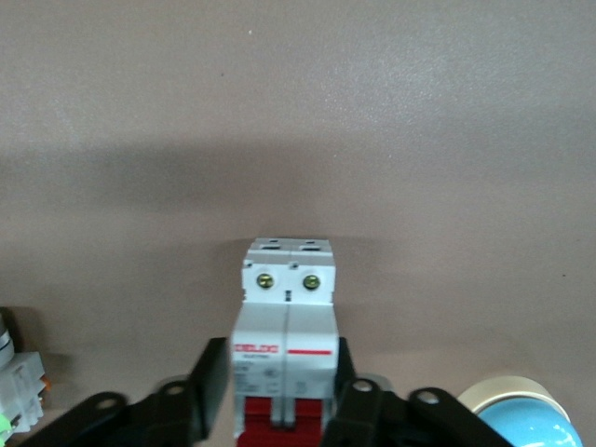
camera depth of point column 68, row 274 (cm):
18
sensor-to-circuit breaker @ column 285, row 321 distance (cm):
13
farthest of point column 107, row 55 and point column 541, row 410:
point column 541, row 410
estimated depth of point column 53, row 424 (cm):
10
